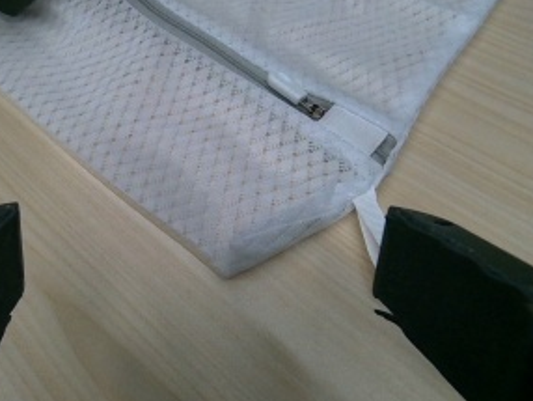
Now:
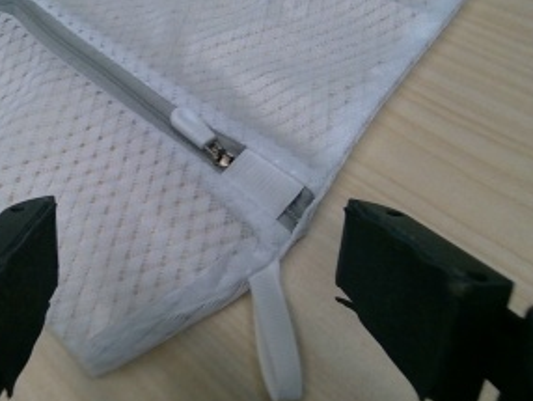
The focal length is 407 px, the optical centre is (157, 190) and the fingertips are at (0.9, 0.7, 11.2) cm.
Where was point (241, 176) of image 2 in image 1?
[335, 124]
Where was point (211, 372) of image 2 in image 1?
[327, 275]
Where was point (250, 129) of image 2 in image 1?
[335, 90]
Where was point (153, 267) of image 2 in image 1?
[268, 192]
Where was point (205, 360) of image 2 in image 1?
[321, 266]
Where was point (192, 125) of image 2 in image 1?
[288, 84]
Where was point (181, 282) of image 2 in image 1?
[295, 202]
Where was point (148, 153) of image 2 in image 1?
[250, 105]
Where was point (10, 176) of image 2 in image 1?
[128, 118]
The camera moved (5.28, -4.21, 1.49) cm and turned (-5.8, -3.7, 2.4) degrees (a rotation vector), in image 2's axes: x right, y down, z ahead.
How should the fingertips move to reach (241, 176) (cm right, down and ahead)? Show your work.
In image 1: (335, 124)
Lens distortion: small
Without the rotation = (335, 124) rotated by (5.8, 3.7, -2.4) degrees = (368, 70)
Parallax in x = 368 - 241 = 127 px
Pixels from centre = 368 - 157 = 211 px
Depth = (focal length · move right - pixels from centre · move ahead) / parallax = (407 · 5.28 - 211 · 1.49) / 127 = (2148.96 - 314.39) / 127 = 1834.57 / 127 = 14.4 cm
Right of the camera = (x - centre x) · depth / focal length = (241 - 157) · 14.4 / 407 = 3.0 cm
Down from the camera = (y - centre y) · depth / focal length = (176 - 190) · 14.4 / 407 = -0.5 cm
Offset = (right, down, depth) - fingertips = (3.0, -0.5, 14.4) - (0.9, 0.7, 11.2) = (2.1, -1.2, 3.2) cm
Between the fingers? no
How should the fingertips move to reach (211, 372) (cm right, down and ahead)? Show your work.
In image 1: (327, 275)
Lens distortion: small
Without the rotation = (327, 275) rotated by (5.8, 3.7, -2.4) degrees = (359, 227)
Parallax in x = 359 - 211 = 148 px
Pixels from centre = 359 - 157 = 202 px
Depth = (focal length · move right - pixels from centre · move ahead) / parallax = (407 · 5.28 - 202 · 1.49) / 148 = (2148.96 - 300.98) / 148 = 1847.98 / 148 = 12.5 cm
Right of the camera = (x - centre x) · depth / focal length = (211 - 157) · 12.5 / 407 = 1.7 cm
Down from the camera = (y - centre y) · depth / focal length = (372 - 190) · 12.5 / 407 = 5.6 cm
Offset = (right, down, depth) - fingertips = (1.7, 5.6, 12.5) - (0.9, 0.7, 11.2) = (0.8, 4.9, 1.3) cm
Between the fingers? no
